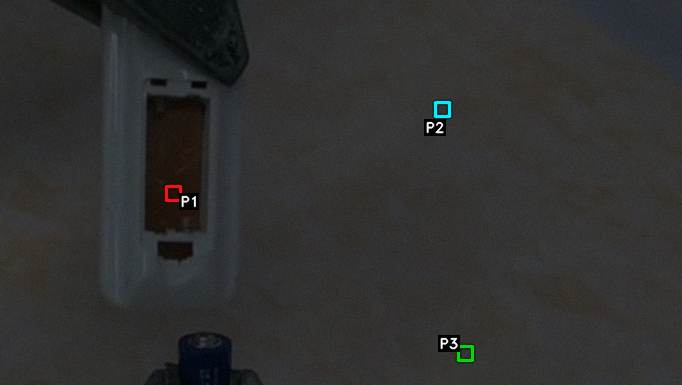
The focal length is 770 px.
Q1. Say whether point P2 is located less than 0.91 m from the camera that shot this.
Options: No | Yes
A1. Yes

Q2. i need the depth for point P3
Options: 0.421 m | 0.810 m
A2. 0.421 m

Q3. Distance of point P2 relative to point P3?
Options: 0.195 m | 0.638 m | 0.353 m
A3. 0.195 m

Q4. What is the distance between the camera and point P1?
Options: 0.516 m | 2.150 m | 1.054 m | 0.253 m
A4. 0.253 m

